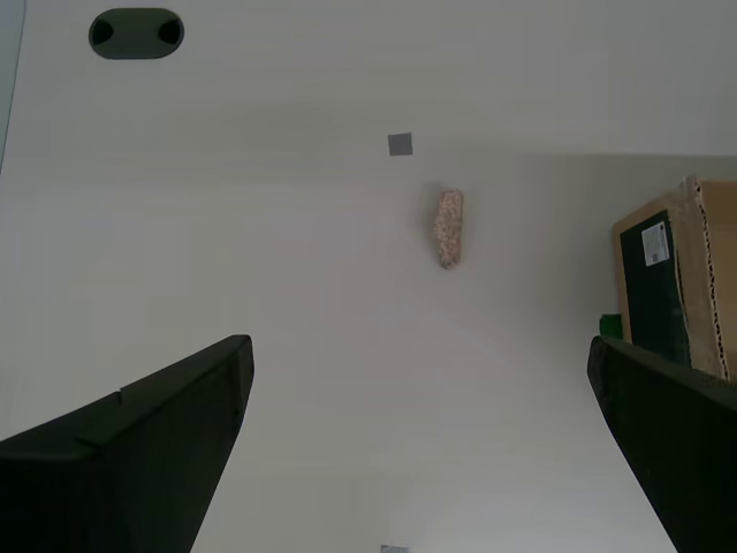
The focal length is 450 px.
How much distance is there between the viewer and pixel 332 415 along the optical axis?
1.325ft

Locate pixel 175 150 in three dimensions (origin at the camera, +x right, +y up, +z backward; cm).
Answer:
(-20.0, 13.2, -44.9)

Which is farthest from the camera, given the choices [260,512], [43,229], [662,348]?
[43,229]

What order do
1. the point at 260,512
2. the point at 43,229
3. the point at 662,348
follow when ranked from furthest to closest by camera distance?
the point at 43,229 → the point at 260,512 → the point at 662,348

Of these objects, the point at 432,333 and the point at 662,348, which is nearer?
the point at 662,348

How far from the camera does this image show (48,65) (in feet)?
1.53

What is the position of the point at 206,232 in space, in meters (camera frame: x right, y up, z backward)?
(-0.163, 0.049, -0.435)

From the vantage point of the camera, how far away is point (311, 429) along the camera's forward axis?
0.40 metres

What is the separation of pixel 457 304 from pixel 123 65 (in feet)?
1.37

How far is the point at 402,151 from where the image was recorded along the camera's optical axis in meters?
0.45

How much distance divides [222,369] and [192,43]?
49.0 cm

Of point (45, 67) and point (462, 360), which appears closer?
point (462, 360)

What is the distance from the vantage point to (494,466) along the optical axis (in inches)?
15.53

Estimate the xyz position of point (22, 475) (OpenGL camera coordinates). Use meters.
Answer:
(-0.036, -0.020, -0.047)

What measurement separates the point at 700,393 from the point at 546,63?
18.38 inches

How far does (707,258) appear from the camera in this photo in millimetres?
299

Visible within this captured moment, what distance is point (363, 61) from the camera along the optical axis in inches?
18.15

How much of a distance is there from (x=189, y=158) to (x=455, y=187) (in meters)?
0.26

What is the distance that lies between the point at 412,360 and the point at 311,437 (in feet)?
0.37

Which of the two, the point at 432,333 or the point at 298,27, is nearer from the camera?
the point at 432,333

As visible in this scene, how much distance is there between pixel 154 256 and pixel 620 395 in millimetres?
430

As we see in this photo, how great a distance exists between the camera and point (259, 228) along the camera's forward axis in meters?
0.43

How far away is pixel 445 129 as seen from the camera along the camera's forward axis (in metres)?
0.45
